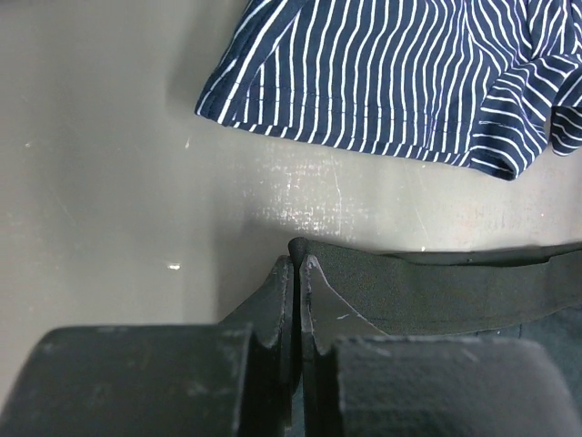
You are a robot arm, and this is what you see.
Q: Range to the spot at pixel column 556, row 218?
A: About 238 millimetres.
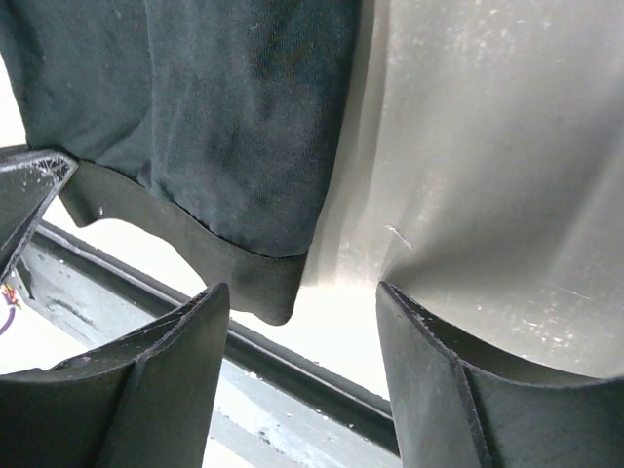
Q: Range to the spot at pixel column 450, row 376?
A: About 72 millimetres.
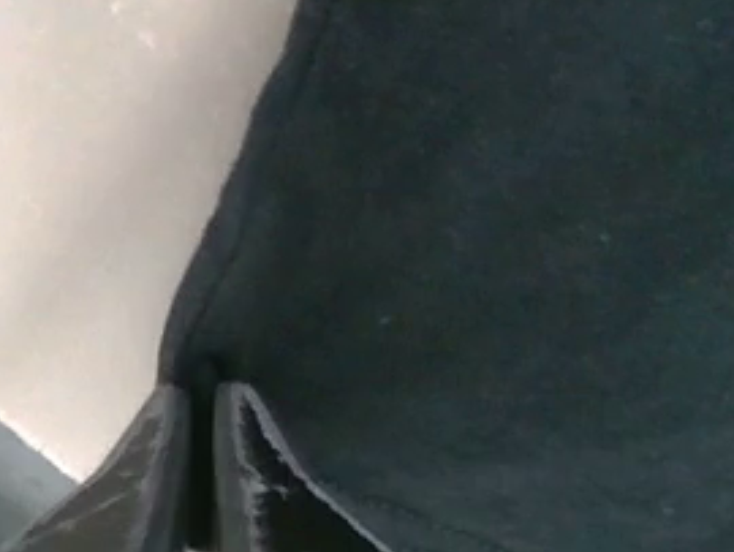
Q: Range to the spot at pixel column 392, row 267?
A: About 140 millimetres.
